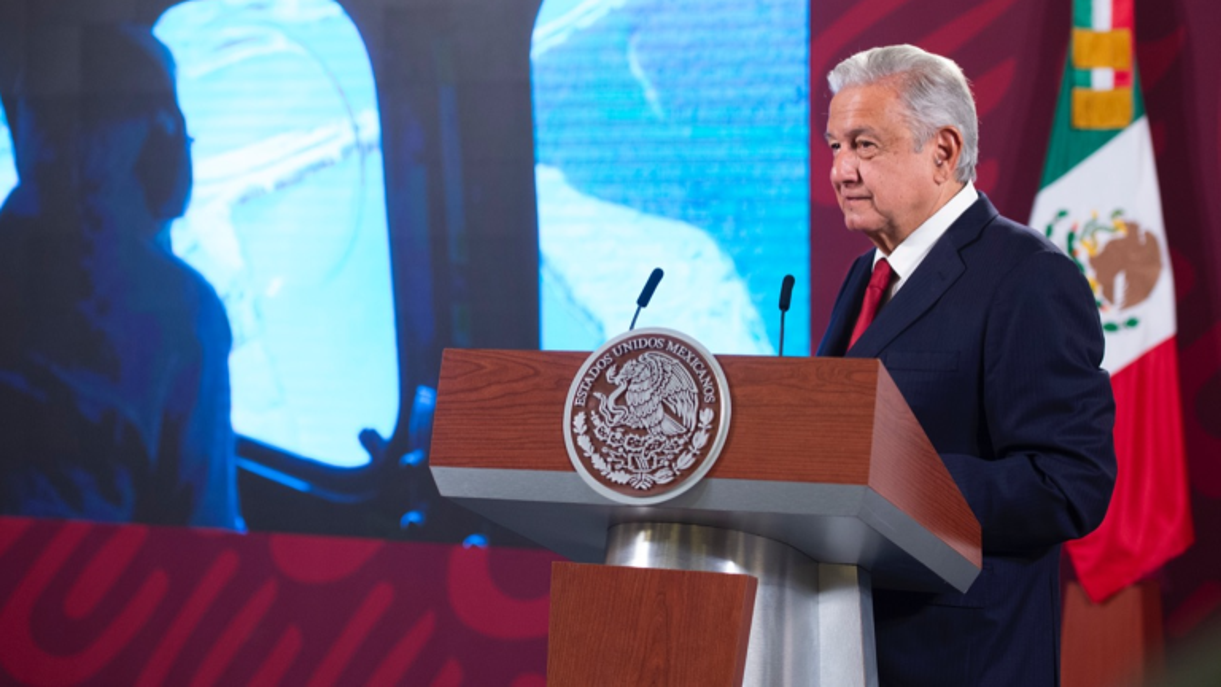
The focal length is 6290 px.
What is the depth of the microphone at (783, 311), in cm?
741.9
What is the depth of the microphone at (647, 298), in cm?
733.5
